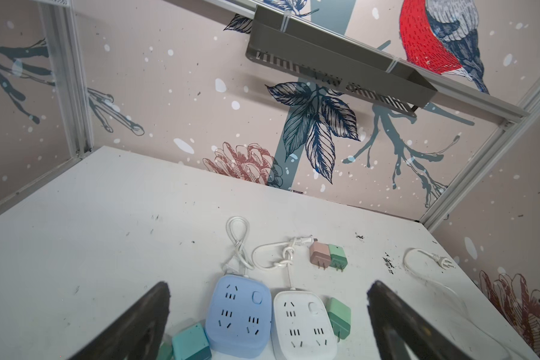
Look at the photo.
If this image were rotated 180 degrees, which side of the gripper would the green plug at column 337, row 310 be on, right or left?

left

Which direction, right or left, must x grow across the image so that the green plug at column 337, row 310 gets a smaller x than the teal plug at column 191, row 348?

left

Which direction, left or right, in the image should the teal plug at column 191, row 348 be carried to place it onto the white power strip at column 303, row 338?

right

